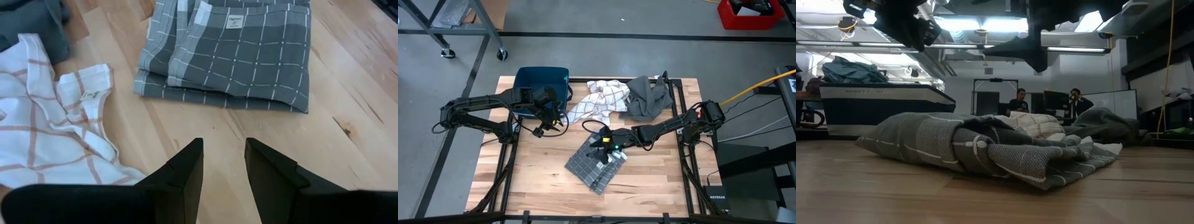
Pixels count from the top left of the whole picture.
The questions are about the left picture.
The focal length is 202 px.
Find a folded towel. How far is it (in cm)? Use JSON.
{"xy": [249, 56], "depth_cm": 29.0}
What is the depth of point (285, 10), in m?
0.302
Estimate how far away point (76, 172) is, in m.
0.252
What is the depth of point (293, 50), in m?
0.276
